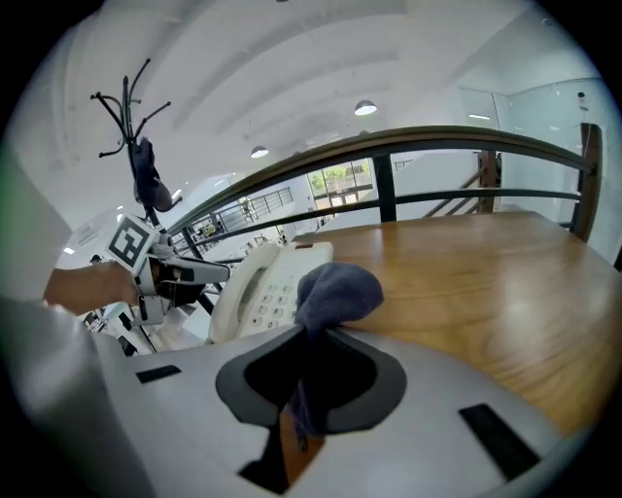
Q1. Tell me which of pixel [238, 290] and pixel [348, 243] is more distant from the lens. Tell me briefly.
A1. Pixel [348, 243] is further.

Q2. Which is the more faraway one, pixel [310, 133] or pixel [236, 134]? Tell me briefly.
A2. That would be pixel [310, 133].

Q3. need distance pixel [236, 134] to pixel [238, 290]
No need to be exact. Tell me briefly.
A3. Somewhere around 5.9 metres.

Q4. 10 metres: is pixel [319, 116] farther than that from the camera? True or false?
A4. false

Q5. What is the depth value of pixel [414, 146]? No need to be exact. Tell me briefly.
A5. Maybe 0.3 metres.

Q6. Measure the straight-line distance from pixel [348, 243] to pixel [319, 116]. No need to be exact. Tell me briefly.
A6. It's about 6.4 metres.

